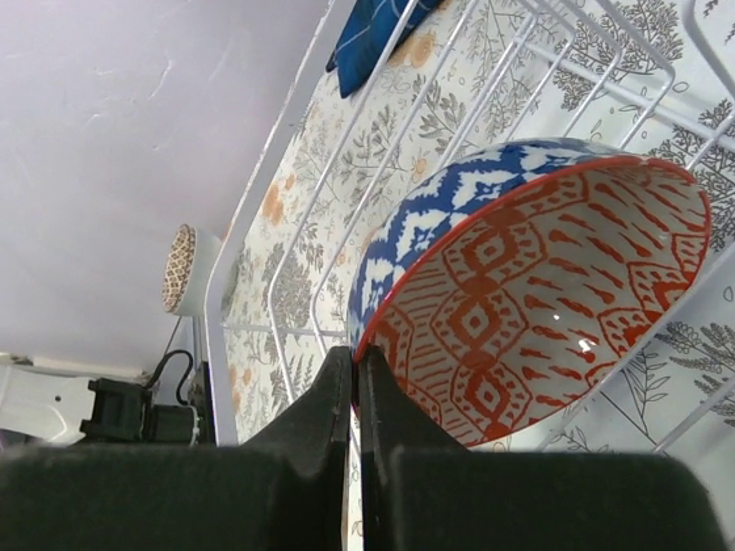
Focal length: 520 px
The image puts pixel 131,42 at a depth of 63 centimetres.
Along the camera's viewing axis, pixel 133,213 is 77 centimetres out.
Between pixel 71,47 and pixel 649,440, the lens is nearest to pixel 649,440.
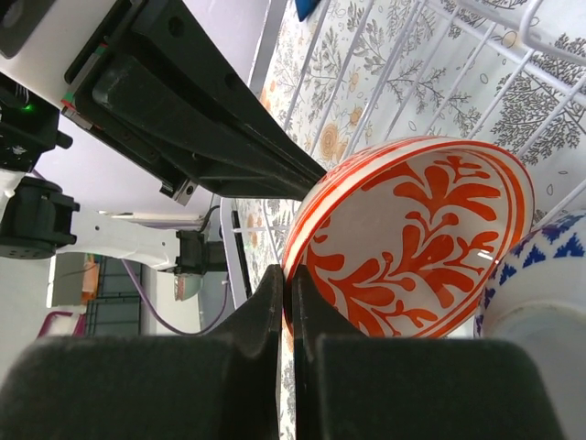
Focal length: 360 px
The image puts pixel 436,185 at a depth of 17 centimetres.
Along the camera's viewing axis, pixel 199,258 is 68 centimetres out.
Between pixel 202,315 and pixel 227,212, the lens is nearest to pixel 227,212.
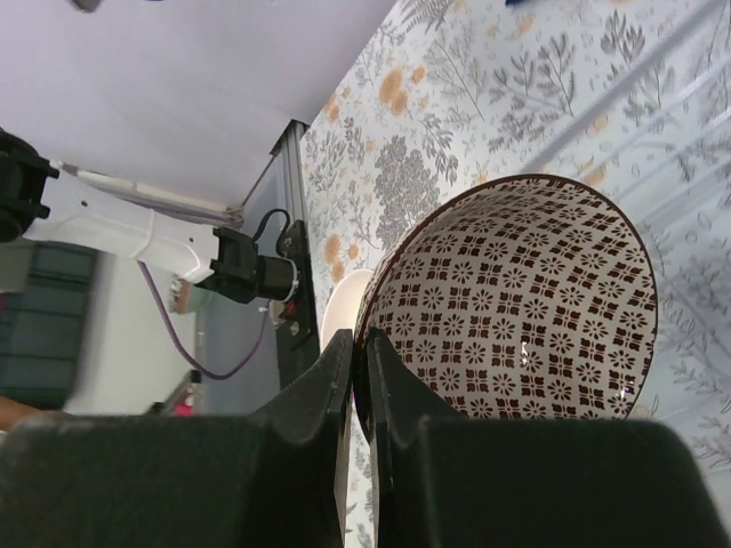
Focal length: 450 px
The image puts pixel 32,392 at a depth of 204 centimetres.
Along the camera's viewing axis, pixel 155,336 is 242 centimetres out.
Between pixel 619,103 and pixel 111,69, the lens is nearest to pixel 619,103.
